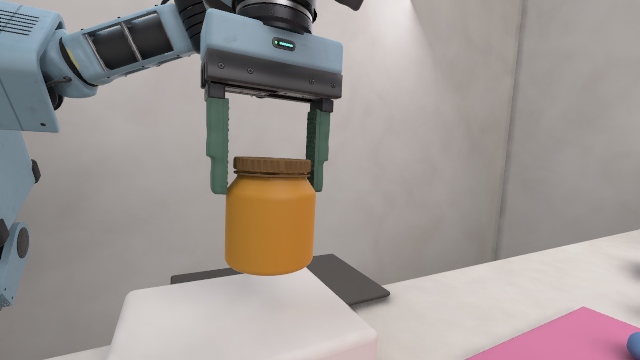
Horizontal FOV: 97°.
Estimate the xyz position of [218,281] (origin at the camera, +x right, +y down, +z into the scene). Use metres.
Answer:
(-0.113, 0.113, 0.315)

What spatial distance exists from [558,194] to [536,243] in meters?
0.38

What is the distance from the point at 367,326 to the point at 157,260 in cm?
119.4

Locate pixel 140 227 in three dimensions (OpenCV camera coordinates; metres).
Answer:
(-0.720, 0.190, 1.138)

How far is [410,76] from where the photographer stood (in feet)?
5.58

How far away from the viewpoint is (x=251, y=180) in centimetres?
21.6

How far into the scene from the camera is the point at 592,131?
1.77 meters

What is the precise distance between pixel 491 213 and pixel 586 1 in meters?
1.50

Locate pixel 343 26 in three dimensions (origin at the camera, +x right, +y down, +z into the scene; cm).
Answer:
(12.1, -79.0, 146.1)

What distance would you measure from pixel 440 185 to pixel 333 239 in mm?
870

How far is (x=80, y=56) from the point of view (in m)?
0.46

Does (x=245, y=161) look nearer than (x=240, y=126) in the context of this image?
Yes

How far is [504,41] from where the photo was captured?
6.807 ft

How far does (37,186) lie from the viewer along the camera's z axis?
3.225 feet

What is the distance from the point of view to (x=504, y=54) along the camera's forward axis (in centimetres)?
209.0

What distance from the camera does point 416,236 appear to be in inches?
73.46

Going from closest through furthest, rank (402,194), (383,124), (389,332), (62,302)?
(389,332) < (62,302) < (383,124) < (402,194)

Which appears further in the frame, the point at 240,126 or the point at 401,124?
the point at 401,124

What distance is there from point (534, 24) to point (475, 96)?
0.72m

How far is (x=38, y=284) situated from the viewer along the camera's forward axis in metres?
1.01

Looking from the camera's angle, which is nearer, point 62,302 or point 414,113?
point 62,302

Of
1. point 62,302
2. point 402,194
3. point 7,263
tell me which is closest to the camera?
point 7,263

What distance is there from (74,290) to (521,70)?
9.615 feet
